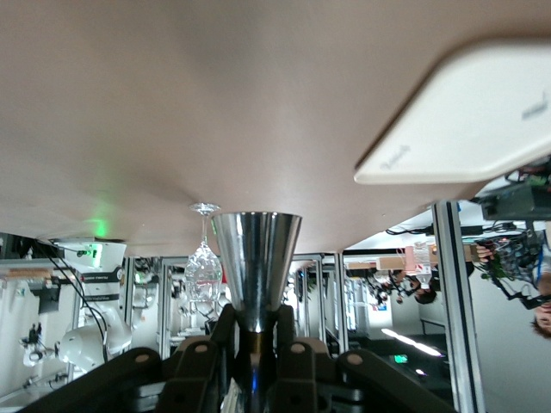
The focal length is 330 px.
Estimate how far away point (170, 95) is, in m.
0.29
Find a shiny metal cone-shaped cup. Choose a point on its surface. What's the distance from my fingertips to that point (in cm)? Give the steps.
Where the fingertips would meet: at (257, 336), depth ≈ 16.4 cm
Shiny metal cone-shaped cup: at (256, 241), depth ≈ 13.5 cm
Ahead = object depth − fingertip depth = 13.5 − 16.4 = -2.9 cm
Right of the fingertips ≈ 0.2 cm
Down from the fingertips ≈ -5.0 cm
Distance = √(ahead² + right² + down²) = √((-2.9)² + 0.2² + (-5.0)²) = 5.8 cm
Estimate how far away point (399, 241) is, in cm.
157.1
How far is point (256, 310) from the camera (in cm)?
13.9
